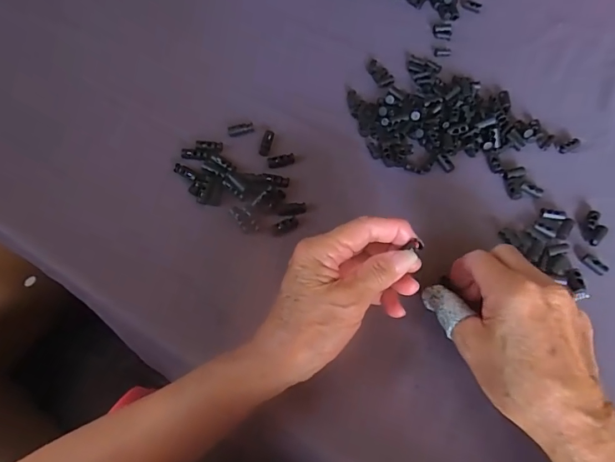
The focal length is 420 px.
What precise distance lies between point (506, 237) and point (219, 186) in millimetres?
247

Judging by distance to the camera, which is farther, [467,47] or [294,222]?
[467,47]

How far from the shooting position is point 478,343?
27.6 cm

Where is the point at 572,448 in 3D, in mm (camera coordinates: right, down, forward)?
(141, 115, 232)

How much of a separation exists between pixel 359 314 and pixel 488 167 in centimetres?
21.4

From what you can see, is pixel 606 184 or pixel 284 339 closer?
pixel 284 339

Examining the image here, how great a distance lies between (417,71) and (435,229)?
0.572 feet

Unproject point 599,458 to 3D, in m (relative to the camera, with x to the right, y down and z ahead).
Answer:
(0.152, 0.118, 0.227)

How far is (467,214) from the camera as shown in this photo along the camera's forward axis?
373 mm

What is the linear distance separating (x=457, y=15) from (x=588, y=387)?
39.7 centimetres

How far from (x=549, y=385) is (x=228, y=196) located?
265 mm

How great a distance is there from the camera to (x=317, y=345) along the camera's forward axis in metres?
0.254

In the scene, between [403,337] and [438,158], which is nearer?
[403,337]

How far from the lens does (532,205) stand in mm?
375

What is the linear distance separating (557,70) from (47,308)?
0.851m

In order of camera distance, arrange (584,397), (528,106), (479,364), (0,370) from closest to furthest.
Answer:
(584,397) < (479,364) < (528,106) < (0,370)

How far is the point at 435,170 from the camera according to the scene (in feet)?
1.273

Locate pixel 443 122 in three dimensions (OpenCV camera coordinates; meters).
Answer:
(0.126, -0.101, 0.400)

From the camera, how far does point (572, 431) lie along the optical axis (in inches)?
9.20

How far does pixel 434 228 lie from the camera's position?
367mm

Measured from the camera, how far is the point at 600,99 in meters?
0.436

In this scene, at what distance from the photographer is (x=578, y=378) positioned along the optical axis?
0.247m

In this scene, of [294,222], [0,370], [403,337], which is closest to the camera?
[403,337]
